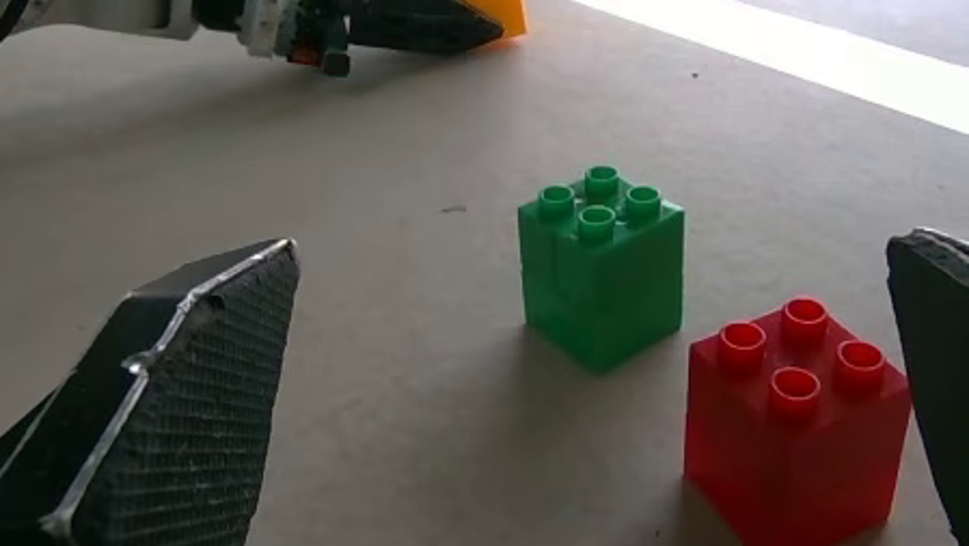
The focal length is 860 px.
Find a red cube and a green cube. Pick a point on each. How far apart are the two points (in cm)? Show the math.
Red cube: at (797, 428), depth ≈ 15.1 cm
Green cube: at (601, 238), depth ≈ 20.9 cm
Difference across the image ≈ 4.1 cm
Depth difference = 20.9 - 15.1 = 5.8 cm
Straight-line distance = √(difference across the image² + depth difference²) = √(4.1² + 5.8²) = 7.1 cm
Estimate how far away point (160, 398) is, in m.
0.068
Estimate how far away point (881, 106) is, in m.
0.333
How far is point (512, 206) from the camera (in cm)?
29.3
